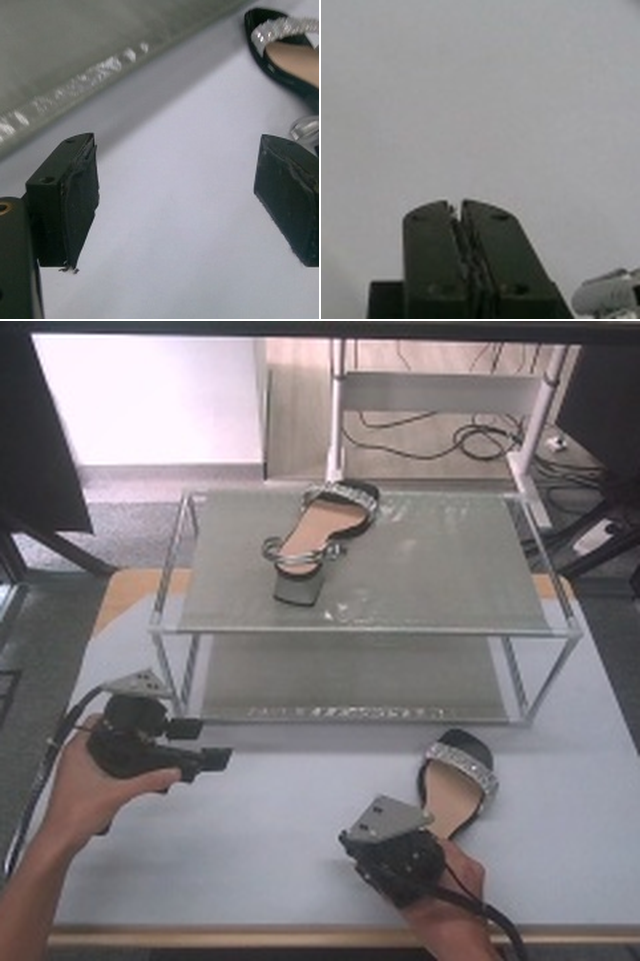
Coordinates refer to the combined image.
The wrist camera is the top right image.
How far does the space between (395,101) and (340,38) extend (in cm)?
2.9

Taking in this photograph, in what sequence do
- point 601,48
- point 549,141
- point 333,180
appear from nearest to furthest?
point 333,180 < point 549,141 < point 601,48

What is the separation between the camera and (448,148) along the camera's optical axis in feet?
0.55

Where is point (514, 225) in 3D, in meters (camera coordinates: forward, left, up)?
(0.098, -0.006, -0.011)

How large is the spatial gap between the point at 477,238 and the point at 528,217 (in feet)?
0.23

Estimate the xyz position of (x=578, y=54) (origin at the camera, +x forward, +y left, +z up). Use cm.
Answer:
(19.5, -3.1, 3.4)

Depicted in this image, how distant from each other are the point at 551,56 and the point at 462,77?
3.2 centimetres

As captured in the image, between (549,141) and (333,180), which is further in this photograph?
(549,141)

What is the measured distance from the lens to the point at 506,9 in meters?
0.20

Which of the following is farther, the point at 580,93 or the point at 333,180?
the point at 580,93

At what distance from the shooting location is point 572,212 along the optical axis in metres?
0.16

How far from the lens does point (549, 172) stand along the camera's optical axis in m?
0.17

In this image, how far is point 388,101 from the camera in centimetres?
17.0

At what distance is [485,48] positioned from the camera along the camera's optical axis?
0.619ft

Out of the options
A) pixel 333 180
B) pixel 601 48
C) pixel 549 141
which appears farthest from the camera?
pixel 601 48

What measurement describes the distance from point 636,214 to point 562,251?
0.03 m

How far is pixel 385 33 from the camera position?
18.4 cm

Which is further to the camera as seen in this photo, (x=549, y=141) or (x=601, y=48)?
(x=601, y=48)

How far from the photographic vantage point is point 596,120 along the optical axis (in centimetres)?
18.2

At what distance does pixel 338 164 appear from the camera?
15.6 centimetres

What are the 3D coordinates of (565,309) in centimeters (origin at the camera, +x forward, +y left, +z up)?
(8.0, -1.2, -2.1)

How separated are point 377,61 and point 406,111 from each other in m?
0.02

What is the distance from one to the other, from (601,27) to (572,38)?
1.2 centimetres
